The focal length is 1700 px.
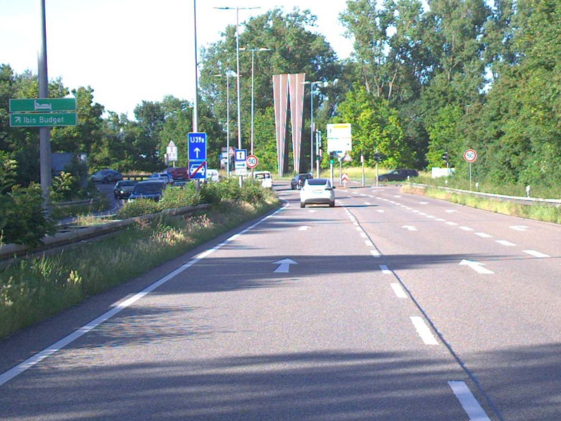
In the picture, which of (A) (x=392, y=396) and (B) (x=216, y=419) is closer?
(B) (x=216, y=419)

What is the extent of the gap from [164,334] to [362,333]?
1.97 metres

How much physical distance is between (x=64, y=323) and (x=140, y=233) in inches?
546

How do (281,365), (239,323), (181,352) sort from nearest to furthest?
1. (281,365)
2. (181,352)
3. (239,323)

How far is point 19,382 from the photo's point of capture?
12.8 m

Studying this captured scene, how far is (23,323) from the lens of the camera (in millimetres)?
16875

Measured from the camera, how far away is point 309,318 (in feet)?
60.7

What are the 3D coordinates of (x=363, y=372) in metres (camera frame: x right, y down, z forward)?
(0.67, 1.28, 13.56)

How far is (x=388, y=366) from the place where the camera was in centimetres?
1404

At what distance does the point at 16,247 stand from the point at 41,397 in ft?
29.7

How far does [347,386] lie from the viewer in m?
12.5

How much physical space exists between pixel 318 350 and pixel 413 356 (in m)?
0.94

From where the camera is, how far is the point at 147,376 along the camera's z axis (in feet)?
43.4

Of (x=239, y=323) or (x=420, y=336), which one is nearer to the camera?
(x=420, y=336)

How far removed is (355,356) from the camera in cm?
1467

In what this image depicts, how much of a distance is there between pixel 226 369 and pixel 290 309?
6152 mm

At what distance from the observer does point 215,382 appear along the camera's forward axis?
507 inches

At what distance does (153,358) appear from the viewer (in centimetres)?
1445

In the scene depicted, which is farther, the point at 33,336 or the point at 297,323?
the point at 297,323

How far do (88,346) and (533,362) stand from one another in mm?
4026

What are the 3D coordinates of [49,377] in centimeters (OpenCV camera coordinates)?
(-177, 127, 1316)

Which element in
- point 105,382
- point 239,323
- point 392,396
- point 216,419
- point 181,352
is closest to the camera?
point 216,419

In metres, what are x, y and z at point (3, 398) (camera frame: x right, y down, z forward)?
(-1.90, 1.28, 11.79)
